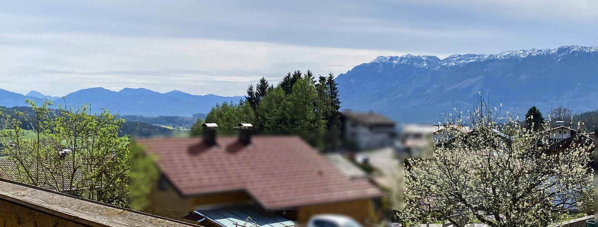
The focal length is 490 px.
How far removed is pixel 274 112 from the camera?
28.9ft

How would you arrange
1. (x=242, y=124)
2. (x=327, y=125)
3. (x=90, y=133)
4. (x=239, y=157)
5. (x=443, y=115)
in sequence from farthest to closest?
(x=90, y=133) → (x=443, y=115) → (x=327, y=125) → (x=242, y=124) → (x=239, y=157)

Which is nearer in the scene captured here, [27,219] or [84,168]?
[27,219]

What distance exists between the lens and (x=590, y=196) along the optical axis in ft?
29.7

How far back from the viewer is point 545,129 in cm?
1148

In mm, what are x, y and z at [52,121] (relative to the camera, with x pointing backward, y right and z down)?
(-17165, -8280, 273)

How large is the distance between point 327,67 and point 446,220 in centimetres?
1342

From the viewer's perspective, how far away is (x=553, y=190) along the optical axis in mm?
11750

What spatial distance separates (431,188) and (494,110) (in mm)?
2740

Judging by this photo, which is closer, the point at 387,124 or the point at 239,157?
the point at 387,124

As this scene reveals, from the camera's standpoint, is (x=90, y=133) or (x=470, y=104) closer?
(x=470, y=104)

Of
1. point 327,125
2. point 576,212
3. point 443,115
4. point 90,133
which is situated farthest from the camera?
point 90,133

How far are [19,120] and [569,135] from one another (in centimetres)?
1717

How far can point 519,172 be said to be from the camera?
438 inches

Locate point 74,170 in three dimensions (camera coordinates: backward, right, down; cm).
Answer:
(-1636, -723, 184)

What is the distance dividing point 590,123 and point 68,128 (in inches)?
722

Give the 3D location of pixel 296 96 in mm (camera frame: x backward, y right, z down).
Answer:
(-12032, -41, -416)

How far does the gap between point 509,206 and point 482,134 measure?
2154 mm

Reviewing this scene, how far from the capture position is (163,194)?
0.98m

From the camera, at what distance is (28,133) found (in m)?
17.4

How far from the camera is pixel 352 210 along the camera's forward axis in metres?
0.76

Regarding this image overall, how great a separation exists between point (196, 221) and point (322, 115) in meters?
2.15

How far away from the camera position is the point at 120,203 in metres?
16.9
